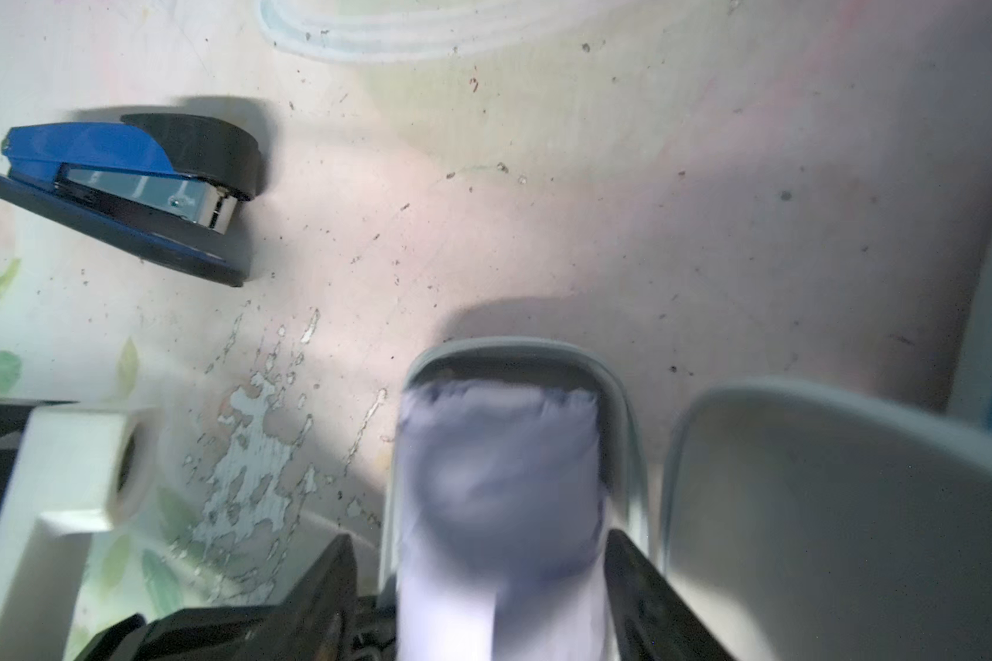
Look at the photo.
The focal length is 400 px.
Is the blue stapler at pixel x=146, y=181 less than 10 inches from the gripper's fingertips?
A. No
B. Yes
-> B.
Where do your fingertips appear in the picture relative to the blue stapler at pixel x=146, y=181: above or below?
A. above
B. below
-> B.
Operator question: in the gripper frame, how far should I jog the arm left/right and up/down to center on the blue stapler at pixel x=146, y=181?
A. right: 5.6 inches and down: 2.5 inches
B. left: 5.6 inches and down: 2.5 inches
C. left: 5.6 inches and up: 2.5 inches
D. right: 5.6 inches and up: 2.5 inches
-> C.
